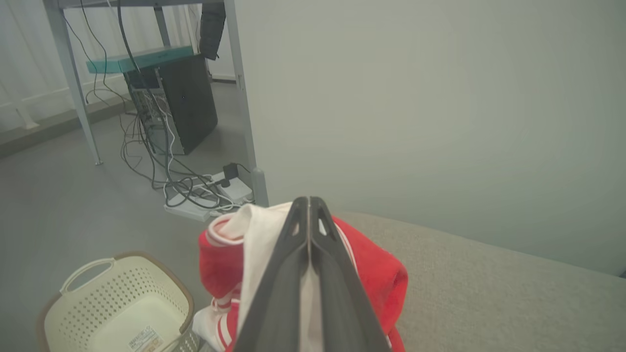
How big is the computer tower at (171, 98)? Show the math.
Real span ≈ 47.2 cm
Opposite edges: (163, 63), (186, 154)
Span in the image = √((186 − 163)² + (154 − 63)²) = 94 px
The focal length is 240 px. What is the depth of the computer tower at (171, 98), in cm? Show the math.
Depth = focal length × real span / span in the image = 240 × 47.2 / 94 = 120.5 cm
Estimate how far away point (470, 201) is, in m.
0.547
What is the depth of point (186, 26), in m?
2.888
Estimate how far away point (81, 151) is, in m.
1.444
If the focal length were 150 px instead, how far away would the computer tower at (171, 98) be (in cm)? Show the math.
Depth = focal length × real span / span in the image = 150 × 47.2 / 94 = 75.3 cm
